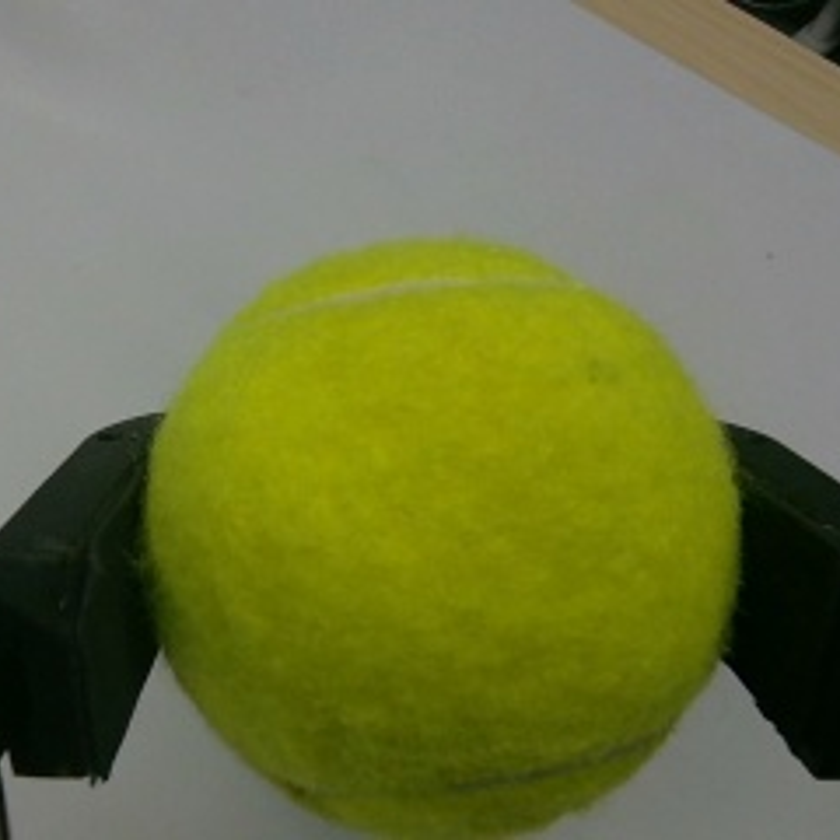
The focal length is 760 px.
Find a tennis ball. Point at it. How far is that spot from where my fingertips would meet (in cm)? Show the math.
Where the fingertips would meet: at (419, 463), depth ≈ 11.2 cm
Tennis ball: at (439, 498), depth ≈ 6.6 cm
Ahead = object depth - fingertip depth = 6.6 - 11.2 = -4.6 cm
Right of the fingertips ≈ -0.2 cm
Down from the fingertips ≈ 0.0 cm
Total distance = √(ahead² + right² + down²) = √((-4.6)² + (-0.2)² + 0.0²) = 4.6 cm
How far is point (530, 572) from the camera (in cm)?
6.5
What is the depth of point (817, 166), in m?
0.28
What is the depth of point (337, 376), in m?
0.07
